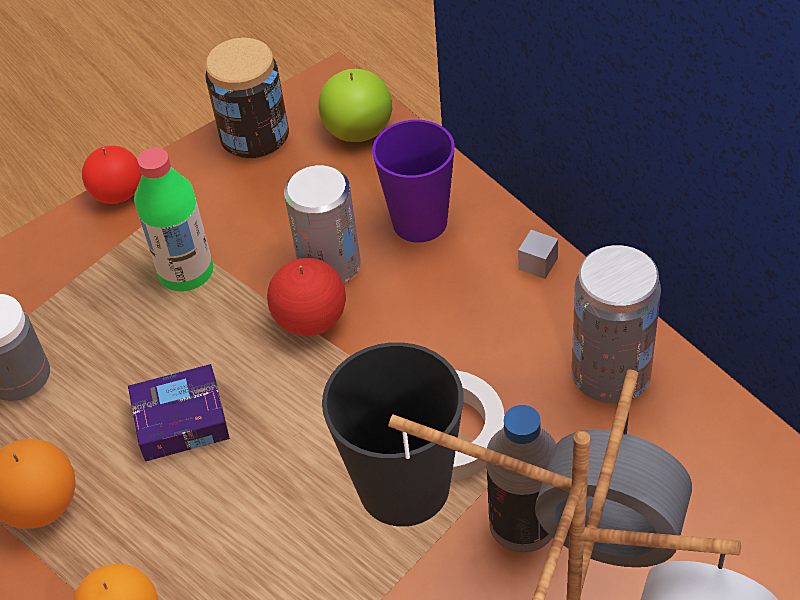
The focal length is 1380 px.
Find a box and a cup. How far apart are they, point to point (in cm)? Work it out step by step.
Box: at (177, 412), depth ≈ 131.9 cm
Cup: at (416, 194), depth ≈ 140.6 cm
Gap in the image plane ≈ 31.5 cm
Depth gap = 140.6 − 131.9 = 8.7 cm
Total distance = √(gap in the image plane² + depth gap²) = √(31.5² + 8.7²) = 32.7 cm
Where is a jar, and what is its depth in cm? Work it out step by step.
Location: (246, 97)
Edge pixels: (235, 39), (258, 156)
Size in the image = √((258 − 235)² + (156 − 39)²) = 119 px
Actual size ≈ 13.3 cm
Depth = focal length × actual size ÷ size in the image = 1380 × 13.3 ÷ 119 = 154.2 cm
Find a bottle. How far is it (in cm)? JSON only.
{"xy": [515, 488], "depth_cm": 115.0}
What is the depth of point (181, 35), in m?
3.124
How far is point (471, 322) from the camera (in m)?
1.402
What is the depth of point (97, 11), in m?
3.202
